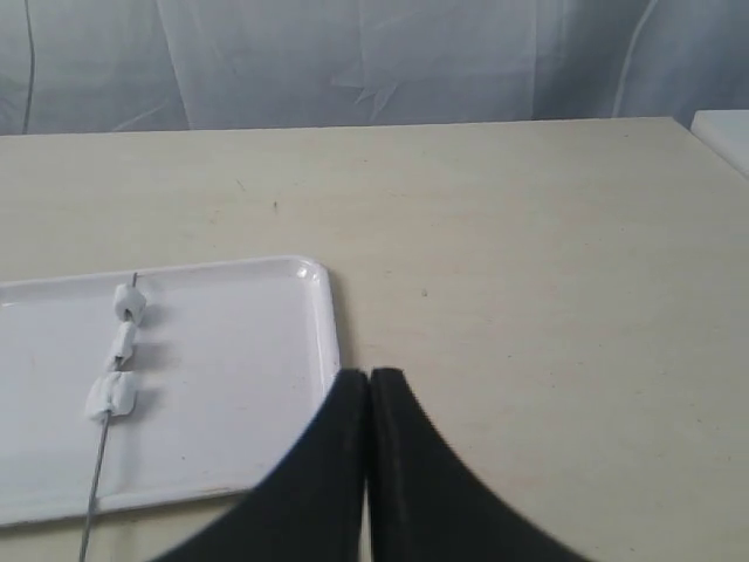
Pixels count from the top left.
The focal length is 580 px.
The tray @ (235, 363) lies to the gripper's left.
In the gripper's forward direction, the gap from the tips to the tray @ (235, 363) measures 8.3 in.
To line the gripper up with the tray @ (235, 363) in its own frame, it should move 3.2 in left and 4.5 in down.
